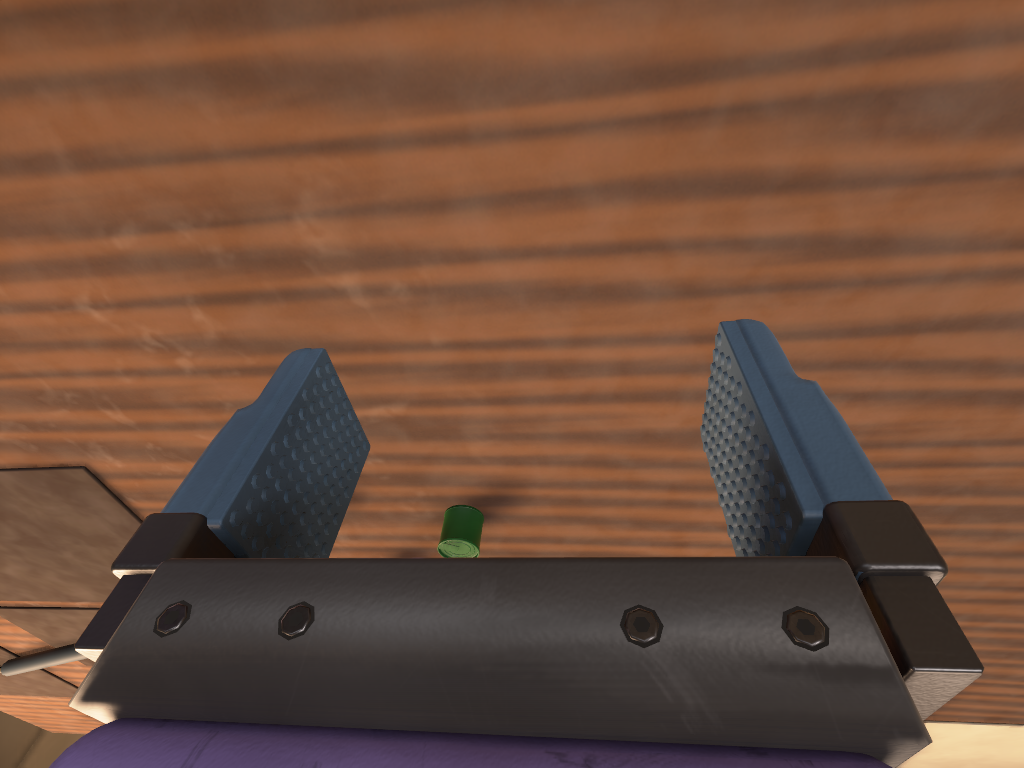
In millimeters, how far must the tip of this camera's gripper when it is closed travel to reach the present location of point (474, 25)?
278

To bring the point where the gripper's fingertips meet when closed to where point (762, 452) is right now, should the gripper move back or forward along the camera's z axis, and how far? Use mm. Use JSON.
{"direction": "back", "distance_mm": 44}

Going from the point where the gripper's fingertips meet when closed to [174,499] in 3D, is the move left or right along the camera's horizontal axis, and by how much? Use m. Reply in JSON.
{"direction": "left", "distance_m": 0.065}

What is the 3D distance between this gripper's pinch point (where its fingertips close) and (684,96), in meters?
0.284

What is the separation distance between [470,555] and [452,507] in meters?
0.062

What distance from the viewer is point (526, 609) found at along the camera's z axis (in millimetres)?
61

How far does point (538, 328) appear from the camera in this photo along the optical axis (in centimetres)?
44.1

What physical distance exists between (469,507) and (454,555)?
0.061 m

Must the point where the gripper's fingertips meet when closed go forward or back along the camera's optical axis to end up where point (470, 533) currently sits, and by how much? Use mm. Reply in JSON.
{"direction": "forward", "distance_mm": 467}

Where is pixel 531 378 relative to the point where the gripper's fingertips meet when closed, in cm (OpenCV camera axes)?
(1.7, -0.8, 34.9)

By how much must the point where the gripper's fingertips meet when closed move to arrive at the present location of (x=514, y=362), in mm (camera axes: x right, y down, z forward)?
(0, -22, 337)

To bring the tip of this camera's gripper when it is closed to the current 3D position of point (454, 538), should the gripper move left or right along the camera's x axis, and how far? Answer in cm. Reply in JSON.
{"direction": "left", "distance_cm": 7.0}

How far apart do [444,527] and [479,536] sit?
4.4cm

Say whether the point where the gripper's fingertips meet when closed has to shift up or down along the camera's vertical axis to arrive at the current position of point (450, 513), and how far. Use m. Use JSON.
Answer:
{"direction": "down", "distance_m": 0.160}

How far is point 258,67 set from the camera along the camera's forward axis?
1.062 ft

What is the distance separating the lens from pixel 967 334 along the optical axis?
414 millimetres

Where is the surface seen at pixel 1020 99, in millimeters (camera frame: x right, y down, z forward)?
(313, -175, 305)

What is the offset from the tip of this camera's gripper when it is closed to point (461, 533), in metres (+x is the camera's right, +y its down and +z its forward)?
(-0.063, 0.177, 0.462)

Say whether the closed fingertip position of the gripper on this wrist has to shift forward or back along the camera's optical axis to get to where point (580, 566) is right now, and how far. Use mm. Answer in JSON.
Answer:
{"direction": "back", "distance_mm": 67}

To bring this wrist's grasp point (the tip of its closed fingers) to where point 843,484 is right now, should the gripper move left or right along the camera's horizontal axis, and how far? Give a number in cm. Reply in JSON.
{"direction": "right", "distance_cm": 4.8}
